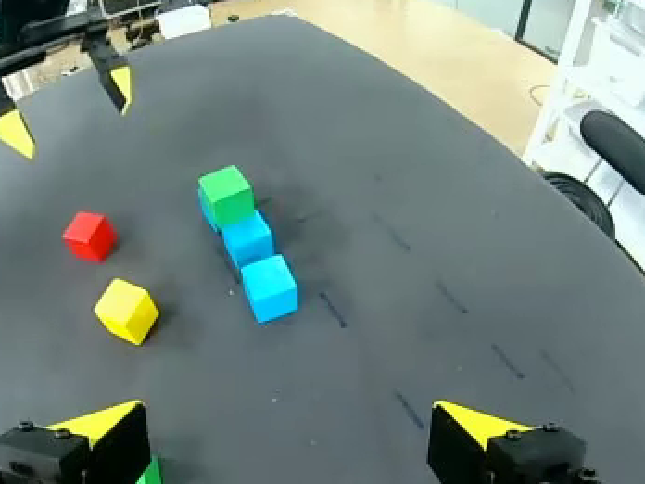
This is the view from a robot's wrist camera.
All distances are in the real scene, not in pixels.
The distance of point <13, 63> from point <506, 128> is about 2109 mm.
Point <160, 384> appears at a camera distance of 231 mm.
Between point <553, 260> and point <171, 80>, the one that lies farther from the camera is point <171, 80>.
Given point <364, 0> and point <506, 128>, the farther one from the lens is point <364, 0>.
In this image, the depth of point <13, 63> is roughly 222 mm.
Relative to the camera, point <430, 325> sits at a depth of 269 mm.
